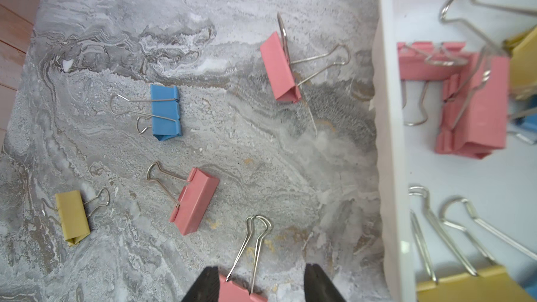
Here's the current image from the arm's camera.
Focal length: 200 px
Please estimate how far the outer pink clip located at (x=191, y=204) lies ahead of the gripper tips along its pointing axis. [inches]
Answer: It's 2.9in.
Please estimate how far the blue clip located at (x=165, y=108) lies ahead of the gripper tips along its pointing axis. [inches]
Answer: It's 5.4in.
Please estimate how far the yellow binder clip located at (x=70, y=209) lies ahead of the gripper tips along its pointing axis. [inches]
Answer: It's 4.1in.
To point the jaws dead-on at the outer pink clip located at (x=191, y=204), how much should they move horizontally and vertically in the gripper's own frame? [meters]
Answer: Move 0.059m left and 0.022m down.
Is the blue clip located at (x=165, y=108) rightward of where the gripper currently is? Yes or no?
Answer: no
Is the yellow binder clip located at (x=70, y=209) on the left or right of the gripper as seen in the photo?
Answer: Left for the yellow binder clip located at (x=70, y=209).
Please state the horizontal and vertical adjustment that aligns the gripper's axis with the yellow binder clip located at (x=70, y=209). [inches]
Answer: Move the gripper 7.9in left and 2.1in down.
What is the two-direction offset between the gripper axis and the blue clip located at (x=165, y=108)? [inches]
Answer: The gripper should go 3.7in left and 1.5in up.
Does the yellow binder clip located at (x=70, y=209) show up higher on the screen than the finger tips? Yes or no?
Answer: Yes.
